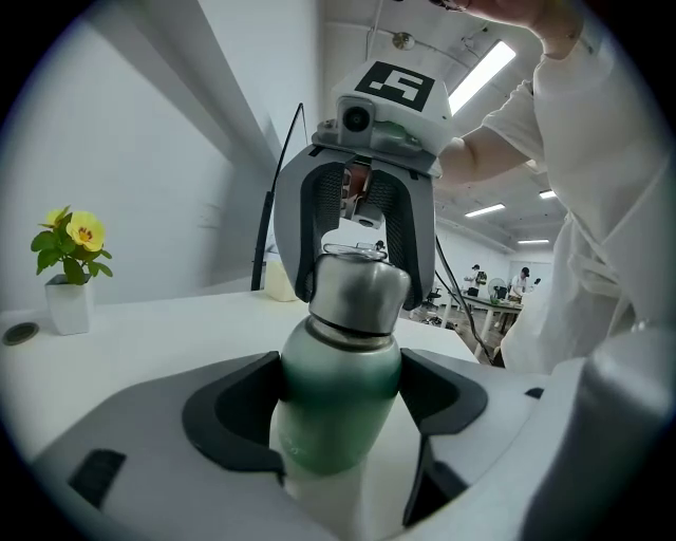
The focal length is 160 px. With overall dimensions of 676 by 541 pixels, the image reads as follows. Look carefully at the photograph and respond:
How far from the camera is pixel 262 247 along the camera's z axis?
665 millimetres

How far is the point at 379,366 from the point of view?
0.077 m

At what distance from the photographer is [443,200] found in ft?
14.268

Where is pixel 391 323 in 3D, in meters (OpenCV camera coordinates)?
(0.029, 0.028, 0.082)

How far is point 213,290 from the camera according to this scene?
77.6cm

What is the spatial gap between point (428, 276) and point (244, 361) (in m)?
0.116

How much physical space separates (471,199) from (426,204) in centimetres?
603.6

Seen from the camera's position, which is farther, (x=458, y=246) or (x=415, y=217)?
(x=458, y=246)

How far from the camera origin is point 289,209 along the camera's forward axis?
0.090 metres

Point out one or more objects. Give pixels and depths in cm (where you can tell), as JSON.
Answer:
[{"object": "silver lid", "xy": [358, 288], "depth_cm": 7.5}, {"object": "small white pot", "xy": [67, 278]}, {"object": "green metal bottle", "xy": [336, 413], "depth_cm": 7.0}]

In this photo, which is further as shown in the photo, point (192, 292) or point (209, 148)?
point (192, 292)

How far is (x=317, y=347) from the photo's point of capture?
0.258 ft

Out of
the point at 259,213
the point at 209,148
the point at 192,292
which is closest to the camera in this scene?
the point at 209,148

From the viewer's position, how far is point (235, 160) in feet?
2.244

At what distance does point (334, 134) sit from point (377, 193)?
57 millimetres

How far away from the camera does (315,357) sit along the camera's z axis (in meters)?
0.077

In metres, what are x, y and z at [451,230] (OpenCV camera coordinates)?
(4.420, -1.605, 5.361)
